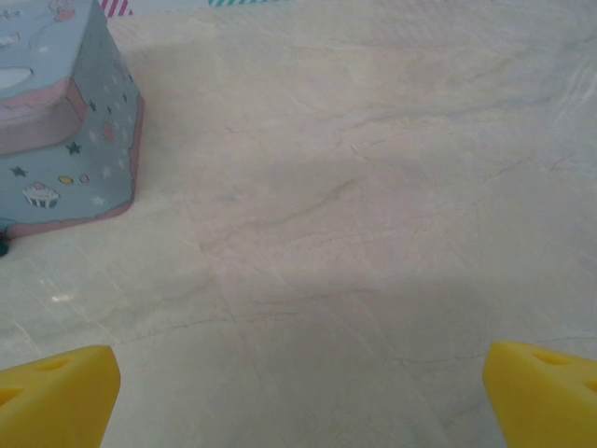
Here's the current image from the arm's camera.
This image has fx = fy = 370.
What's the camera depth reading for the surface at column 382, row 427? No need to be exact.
0.14 metres
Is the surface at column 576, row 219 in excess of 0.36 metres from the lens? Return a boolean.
False
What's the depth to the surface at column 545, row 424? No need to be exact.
0.07 metres
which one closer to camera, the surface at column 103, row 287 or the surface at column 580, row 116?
The surface at column 103, row 287
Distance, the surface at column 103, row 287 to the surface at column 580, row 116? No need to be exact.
0.30 metres
